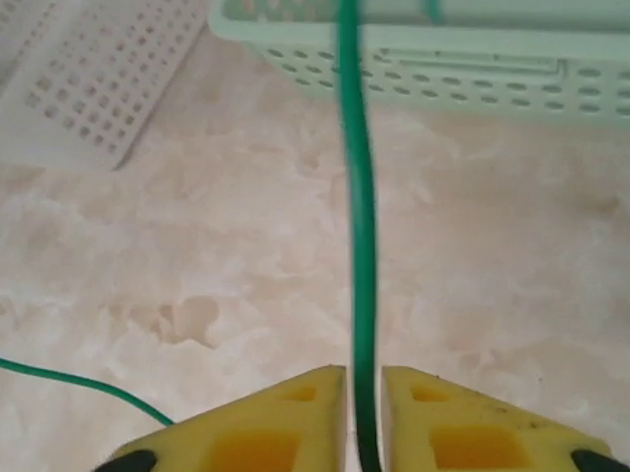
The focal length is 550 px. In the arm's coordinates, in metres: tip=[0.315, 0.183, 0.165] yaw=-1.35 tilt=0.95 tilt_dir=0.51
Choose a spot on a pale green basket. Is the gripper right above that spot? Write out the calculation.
Pale green basket: pixel (544, 68)
Spot straight below the gripper: (503, 421)
Gap right in the image ≈ 0.039 m
Gap up in the image ≈ 0.118 m
Image right, in the arm's axes = (cos(yaw), sin(yaw)) = (cos(-1.35), sin(-1.35)) = (0.219, -0.976)
Image up, in the arm's axes = (-sin(yaw), cos(yaw)) = (0.976, 0.219)
Move = gap right × image right + gap up × image up = 0.039 × (0.219, -0.976) + 0.118 × (0.976, 0.219) = (0.124, -0.012) m
New position = tip + move = (0.315, 0.183) + (0.124, -0.012) = (0.439, 0.171) m
Length of the move = √(0.124² + (-0.012)²) = 0.125 m
Lined up (within 0.02 m)? 0.125 ≥ 0.02, so no
